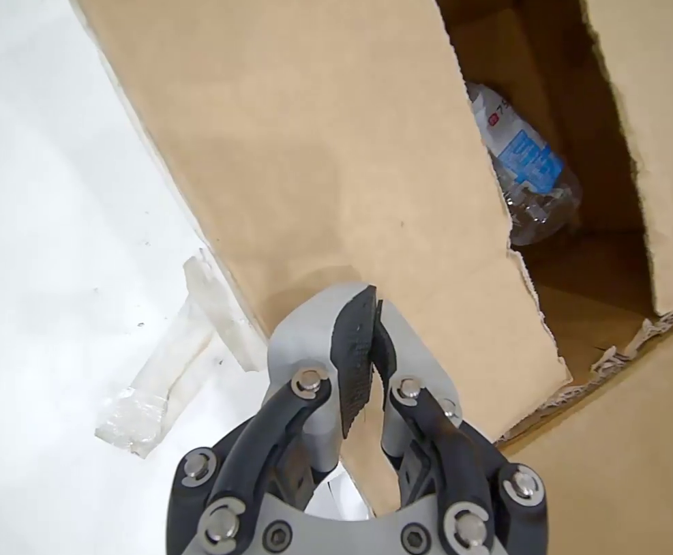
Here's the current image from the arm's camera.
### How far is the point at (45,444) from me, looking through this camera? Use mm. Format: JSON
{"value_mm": 247}

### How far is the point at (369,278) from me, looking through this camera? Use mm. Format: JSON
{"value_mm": 128}

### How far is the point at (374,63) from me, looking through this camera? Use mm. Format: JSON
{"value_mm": 118}

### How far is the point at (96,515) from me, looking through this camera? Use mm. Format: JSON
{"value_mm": 258}

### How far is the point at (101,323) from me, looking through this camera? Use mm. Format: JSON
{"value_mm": 251}

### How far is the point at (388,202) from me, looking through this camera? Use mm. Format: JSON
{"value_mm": 125}

